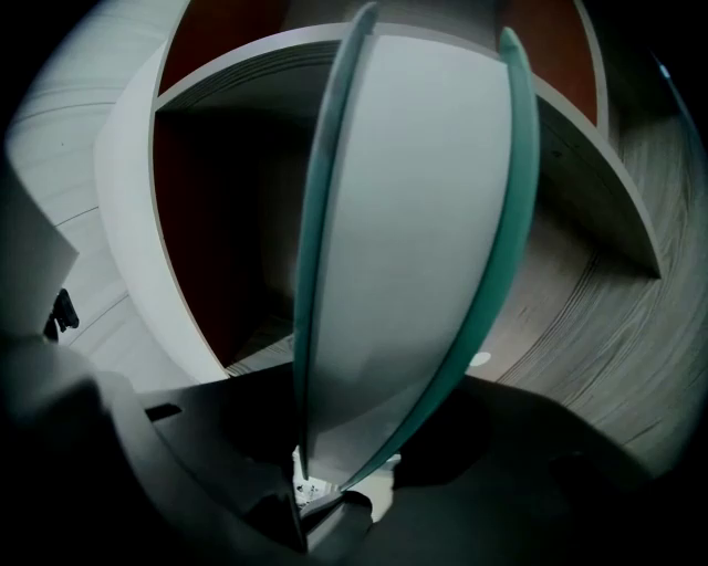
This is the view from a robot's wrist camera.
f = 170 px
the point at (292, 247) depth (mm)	220
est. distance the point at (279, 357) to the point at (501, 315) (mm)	352
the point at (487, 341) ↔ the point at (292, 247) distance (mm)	351
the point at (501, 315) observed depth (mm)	206
